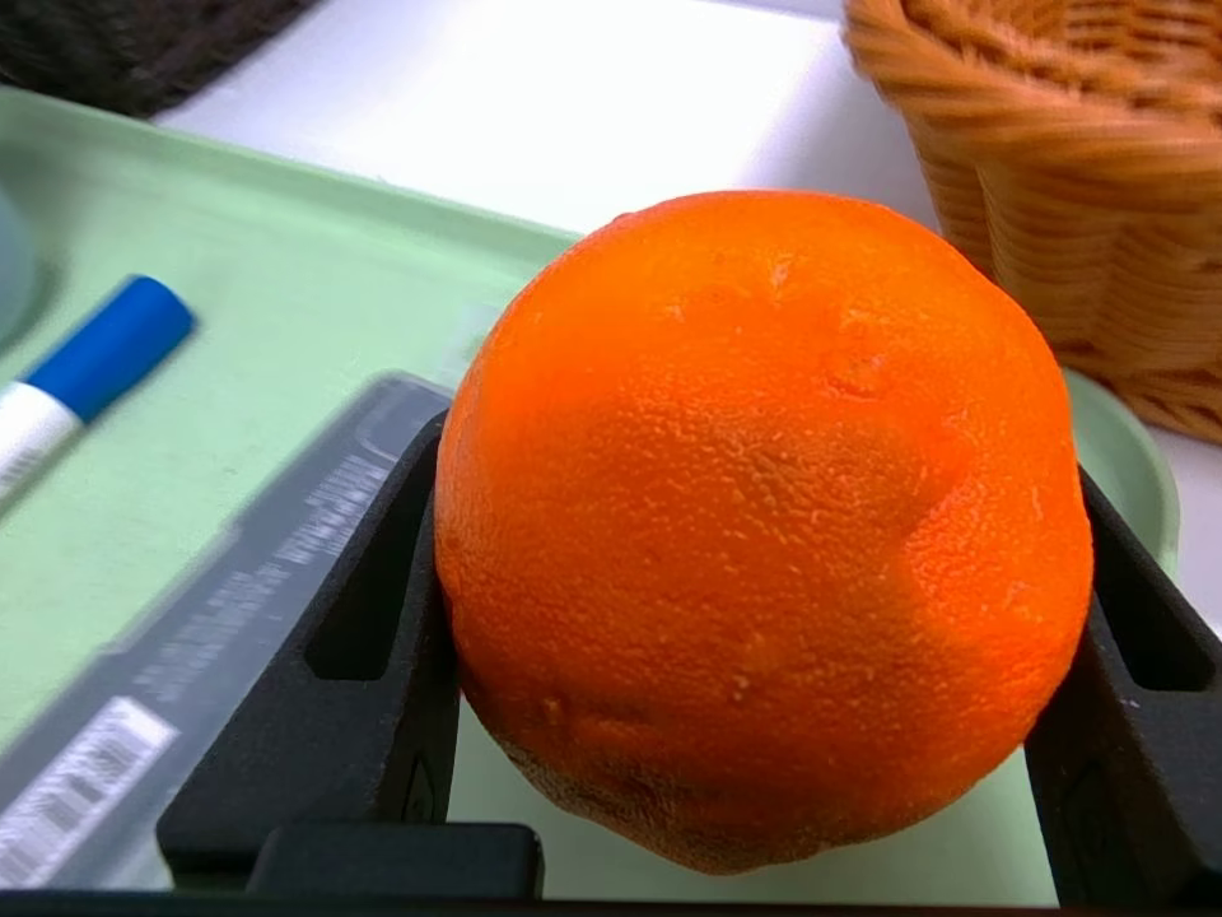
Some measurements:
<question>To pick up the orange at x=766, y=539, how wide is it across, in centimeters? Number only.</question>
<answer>6.5</answer>
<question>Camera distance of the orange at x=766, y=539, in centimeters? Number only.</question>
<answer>7.0</answer>
